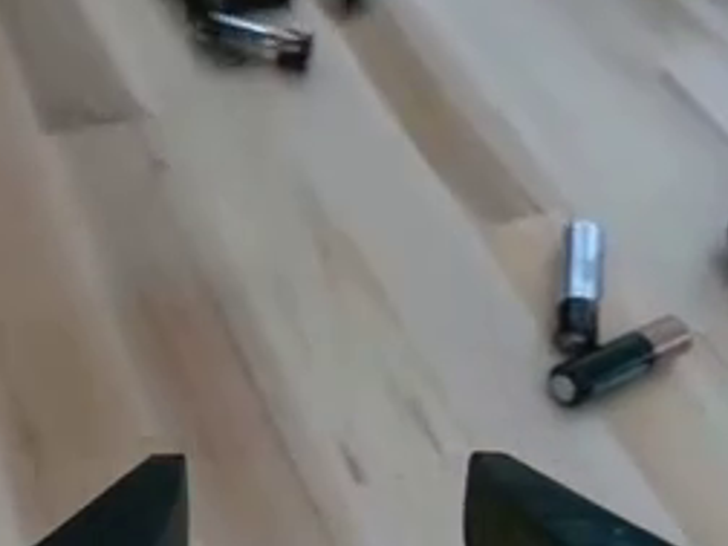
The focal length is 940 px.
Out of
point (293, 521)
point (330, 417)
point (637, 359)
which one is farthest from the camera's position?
point (637, 359)

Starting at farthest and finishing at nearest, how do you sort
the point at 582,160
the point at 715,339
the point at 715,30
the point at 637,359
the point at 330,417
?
the point at 715,30 → the point at 582,160 → the point at 715,339 → the point at 637,359 → the point at 330,417

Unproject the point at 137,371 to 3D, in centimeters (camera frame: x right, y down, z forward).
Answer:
(-6.8, 2.9, 27.3)

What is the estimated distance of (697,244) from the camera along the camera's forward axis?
0.360 m

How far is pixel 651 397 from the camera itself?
30.9 centimetres

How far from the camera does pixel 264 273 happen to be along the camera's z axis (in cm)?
30.8

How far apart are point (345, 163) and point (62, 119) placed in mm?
105

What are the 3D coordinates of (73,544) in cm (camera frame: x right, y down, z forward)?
(-2.5, 2.3, 7.6)

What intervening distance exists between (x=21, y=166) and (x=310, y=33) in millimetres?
127

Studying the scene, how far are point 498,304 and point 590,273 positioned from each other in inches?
1.26

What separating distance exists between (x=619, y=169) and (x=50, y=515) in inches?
9.86

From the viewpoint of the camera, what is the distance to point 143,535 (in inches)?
3.11

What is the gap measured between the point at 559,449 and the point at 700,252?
0.110 metres

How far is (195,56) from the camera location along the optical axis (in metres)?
0.373

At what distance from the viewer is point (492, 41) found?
418 millimetres

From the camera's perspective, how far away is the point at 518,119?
0.386 metres

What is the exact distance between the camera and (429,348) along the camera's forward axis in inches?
11.87

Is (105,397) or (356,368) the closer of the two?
(105,397)

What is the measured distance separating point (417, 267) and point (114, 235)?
10.3 cm

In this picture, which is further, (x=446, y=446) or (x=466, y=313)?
(x=466, y=313)

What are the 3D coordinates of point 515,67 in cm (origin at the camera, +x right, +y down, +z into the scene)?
(6.1, -8.5, 40.9)

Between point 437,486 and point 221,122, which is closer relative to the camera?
point 437,486

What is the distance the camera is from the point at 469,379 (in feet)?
0.975
